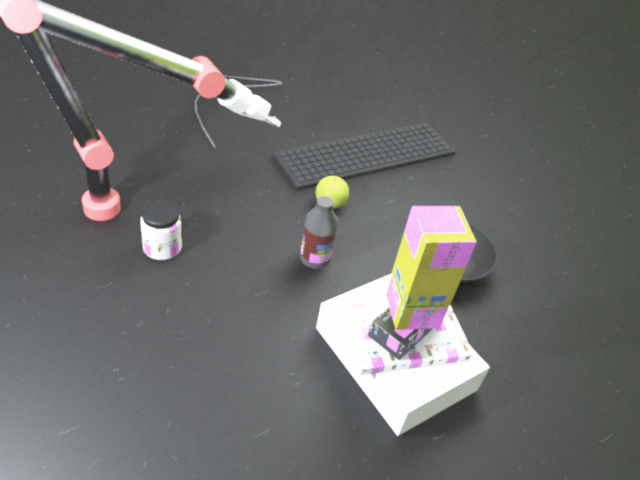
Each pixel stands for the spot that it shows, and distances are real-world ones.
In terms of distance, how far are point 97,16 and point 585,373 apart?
5.199ft

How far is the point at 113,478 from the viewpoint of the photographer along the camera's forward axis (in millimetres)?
897

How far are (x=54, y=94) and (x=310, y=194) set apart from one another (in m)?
0.560

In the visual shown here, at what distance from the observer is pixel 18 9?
0.915 meters

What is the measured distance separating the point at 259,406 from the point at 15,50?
1211 millimetres

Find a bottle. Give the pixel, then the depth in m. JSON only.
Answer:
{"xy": [319, 234], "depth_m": 1.174}

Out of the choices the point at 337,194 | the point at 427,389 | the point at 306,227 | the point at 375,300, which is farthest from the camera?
the point at 337,194

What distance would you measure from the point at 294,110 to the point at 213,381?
0.822 metres

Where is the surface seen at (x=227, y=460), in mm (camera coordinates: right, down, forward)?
(-136, 324, 937)

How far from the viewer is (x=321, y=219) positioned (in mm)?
1162

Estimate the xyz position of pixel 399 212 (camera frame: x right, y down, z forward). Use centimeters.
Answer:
(17.3, -6.0, 139.0)

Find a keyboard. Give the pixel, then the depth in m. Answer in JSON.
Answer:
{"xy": [362, 154], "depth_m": 1.496}

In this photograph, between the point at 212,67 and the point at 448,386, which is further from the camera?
the point at 212,67

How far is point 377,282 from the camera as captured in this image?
3.729 feet

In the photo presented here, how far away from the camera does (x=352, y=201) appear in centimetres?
139.6

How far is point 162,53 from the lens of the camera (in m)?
1.082

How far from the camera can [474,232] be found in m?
1.317

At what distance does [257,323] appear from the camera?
112.4cm

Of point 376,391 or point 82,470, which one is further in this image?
point 376,391
